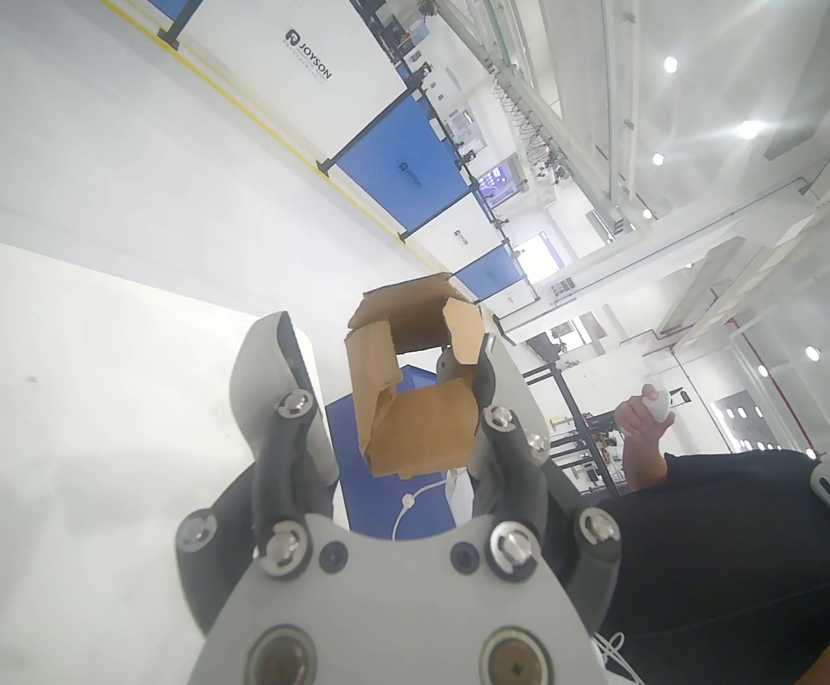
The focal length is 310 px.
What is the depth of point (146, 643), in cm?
30.7
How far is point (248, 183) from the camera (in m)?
2.05
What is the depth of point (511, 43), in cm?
471.3
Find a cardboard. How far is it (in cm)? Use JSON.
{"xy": [419, 431], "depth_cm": 17.0}
